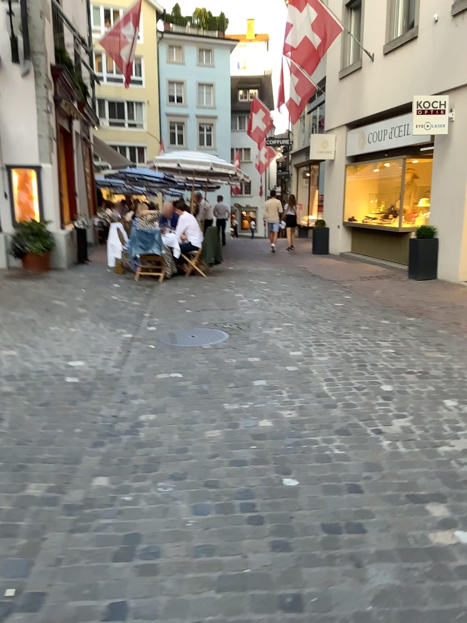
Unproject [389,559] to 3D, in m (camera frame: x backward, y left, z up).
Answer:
(-1.95, -0.59, -0.96)

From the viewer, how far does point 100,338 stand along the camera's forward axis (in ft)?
16.4

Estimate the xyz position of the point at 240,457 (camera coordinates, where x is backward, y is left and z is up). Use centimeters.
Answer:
(-273, -4, -81)

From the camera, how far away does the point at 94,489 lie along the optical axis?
8.05ft

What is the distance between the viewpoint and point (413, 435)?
9.73ft

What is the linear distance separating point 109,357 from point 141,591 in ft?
9.14

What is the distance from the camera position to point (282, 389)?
12.2ft

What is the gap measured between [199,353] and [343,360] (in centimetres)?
125

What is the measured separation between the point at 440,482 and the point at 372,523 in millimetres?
532

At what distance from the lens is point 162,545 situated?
6.71ft

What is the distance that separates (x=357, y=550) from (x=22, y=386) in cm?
264

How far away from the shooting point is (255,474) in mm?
2553

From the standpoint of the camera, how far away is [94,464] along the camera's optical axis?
268cm

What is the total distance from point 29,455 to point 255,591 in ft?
4.97

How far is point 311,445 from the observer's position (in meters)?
2.85

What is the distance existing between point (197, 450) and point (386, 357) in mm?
2240

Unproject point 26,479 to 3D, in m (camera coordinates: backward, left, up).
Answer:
(-2.52, 1.01, -0.86)

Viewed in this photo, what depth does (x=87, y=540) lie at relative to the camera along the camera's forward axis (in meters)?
2.08
